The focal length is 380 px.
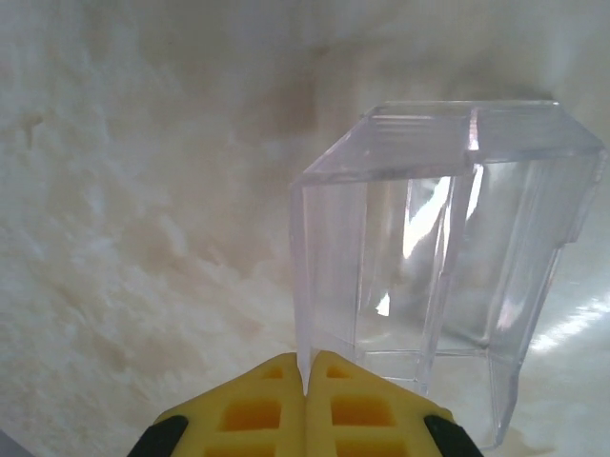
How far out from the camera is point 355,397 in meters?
0.070

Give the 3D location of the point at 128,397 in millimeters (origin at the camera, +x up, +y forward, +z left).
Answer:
(-144, 323, 154)

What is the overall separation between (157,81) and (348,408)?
0.160 meters

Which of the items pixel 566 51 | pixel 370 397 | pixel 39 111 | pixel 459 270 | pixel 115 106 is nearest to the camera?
pixel 370 397

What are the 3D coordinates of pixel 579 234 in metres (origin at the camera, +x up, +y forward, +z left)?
(-0.001, 0.130, -0.097)

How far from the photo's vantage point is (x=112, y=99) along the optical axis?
0.183 meters

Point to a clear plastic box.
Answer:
(448, 267)

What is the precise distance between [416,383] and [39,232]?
0.868ft

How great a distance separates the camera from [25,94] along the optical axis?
0.205 meters

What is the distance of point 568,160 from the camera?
0.120 meters

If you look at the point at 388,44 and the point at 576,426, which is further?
the point at 576,426

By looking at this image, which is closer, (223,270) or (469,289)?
(469,289)

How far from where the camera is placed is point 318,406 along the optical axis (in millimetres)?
66

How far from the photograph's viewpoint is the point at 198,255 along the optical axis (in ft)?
0.684

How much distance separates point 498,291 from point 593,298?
3.2 centimetres

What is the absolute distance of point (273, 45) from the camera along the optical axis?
142 millimetres

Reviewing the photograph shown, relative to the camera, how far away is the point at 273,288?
0.651 ft

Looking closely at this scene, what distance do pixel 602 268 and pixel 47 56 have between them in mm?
264
